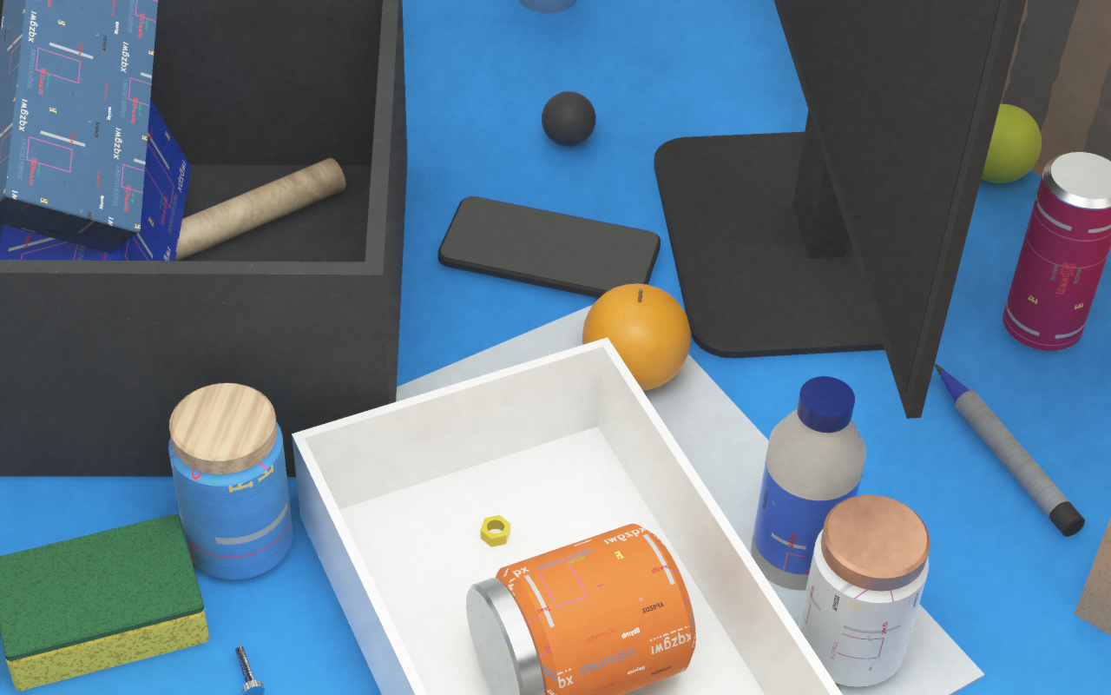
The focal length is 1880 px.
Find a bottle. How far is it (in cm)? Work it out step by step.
Pixel: (805, 479)
Opposite edges: (763, 472), (857, 493)
Apparent size = sqrt((857 - 763)^2 + (493 - 472)^2) = 96 px
Physical size: about 5.3 cm
Distance = focal length * physical size / apparent size = 1880 * 5.3 / 96 = 103.8 cm
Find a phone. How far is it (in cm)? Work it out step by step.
Pixel: (547, 248)
Opposite edges: (448, 229), (652, 270)
Apparent size = sqrt((652 - 448)^2 + (270 - 229)^2) = 208 px
Physical size: about 14.4 cm
Distance = focal length * physical size / apparent size = 1880 * 14.4 / 208 = 130.2 cm
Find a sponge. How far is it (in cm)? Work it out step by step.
Pixel: (99, 602)
Opposite edges: (80, 537), (113, 665)
Apparent size = sqrt((113 - 80)^2 + (665 - 537)^2) = 132 px
Physical size: about 7.7 cm
Distance = focal length * physical size / apparent size = 1880 * 7.7 / 132 = 109.7 cm
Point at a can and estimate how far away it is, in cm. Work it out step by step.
Pixel: (1061, 254)
Opposite edges: (1036, 350), (1092, 154)
Apparent size = sqrt((1092 - 1036)^2 + (350 - 154)^2) = 204 px
Physical size: about 13.8 cm
Distance = focal length * physical size / apparent size = 1880 * 13.8 / 204 = 127.2 cm
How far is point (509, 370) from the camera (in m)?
1.114
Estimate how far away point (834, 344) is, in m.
1.235
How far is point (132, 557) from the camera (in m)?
1.062
